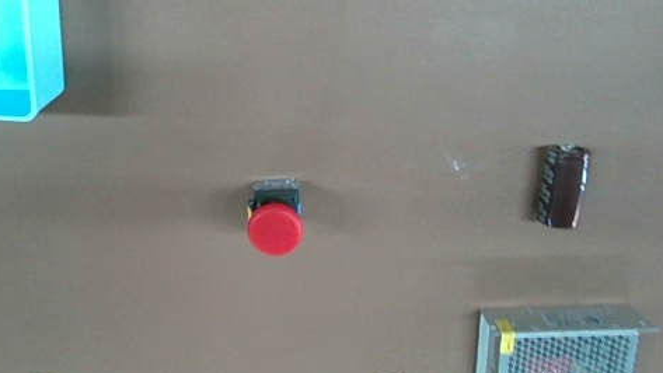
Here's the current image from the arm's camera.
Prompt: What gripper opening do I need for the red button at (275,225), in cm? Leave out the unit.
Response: 3.7

